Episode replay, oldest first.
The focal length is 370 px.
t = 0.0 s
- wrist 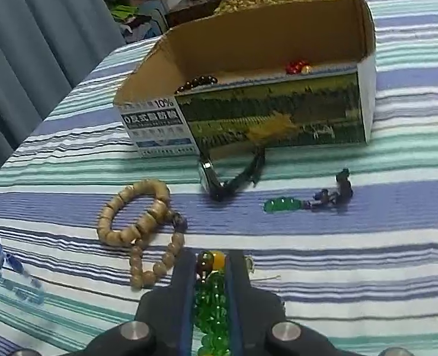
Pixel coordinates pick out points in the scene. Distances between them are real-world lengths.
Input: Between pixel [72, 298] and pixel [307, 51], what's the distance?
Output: Approx. 425 millimeters.
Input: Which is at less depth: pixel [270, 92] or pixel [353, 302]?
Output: Pixel [353, 302].
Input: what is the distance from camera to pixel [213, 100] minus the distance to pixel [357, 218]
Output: Approx. 73 millimeters.
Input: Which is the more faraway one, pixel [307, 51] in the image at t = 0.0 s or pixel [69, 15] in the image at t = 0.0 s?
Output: Pixel [69, 15] in the image at t = 0.0 s.
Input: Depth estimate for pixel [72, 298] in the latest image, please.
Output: Approx. 302 millimeters.
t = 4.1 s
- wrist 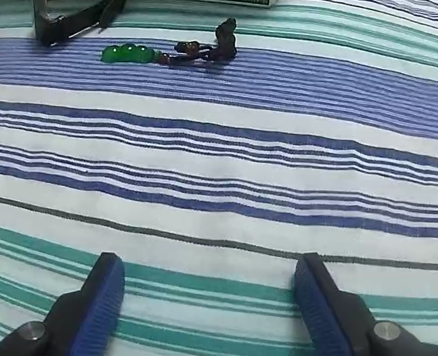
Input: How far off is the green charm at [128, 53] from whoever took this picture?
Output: Approx. 194 millimeters.
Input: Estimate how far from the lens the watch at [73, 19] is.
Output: Approx. 203 millimeters.
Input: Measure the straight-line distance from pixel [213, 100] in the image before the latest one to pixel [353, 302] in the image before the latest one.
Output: Approx. 225 millimeters.
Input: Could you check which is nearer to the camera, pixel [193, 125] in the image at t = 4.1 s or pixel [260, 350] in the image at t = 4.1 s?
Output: Pixel [260, 350] in the image at t = 4.1 s.
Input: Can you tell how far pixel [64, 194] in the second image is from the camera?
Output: Approx. 141 millimeters.
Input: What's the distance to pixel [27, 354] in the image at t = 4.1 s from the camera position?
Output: Approx. 65 millimeters.
